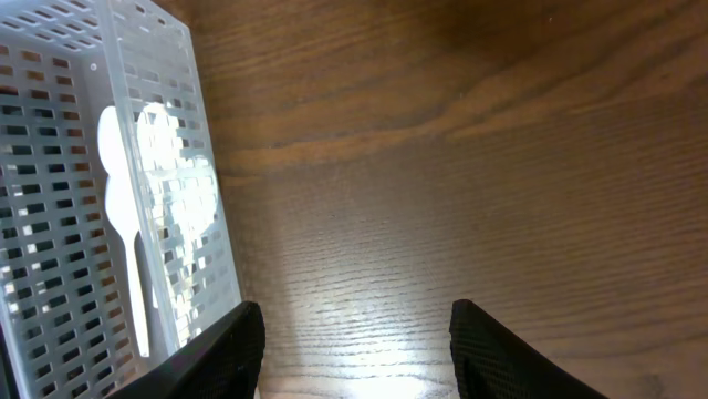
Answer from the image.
How far are you from the white spoon? Measure from the fingertips.
[A] 16.2 centimeters [B] 27.3 centimeters
B

How far away along the pointing direction is the perforated container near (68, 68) from the gripper fingertips?
[A] 15.2 centimeters [B] 22.4 centimeters
B

Estimate the vertical offset, in the tool frame, from the end-effector axis to the perforated container.
[A] down: 4.8 centimeters [B] up: 4.8 centimeters
B

How much left-right adjustment before the fingers are lined up with the perforated container?
[A] right: 22.5 centimeters [B] left: 22.5 centimeters
B

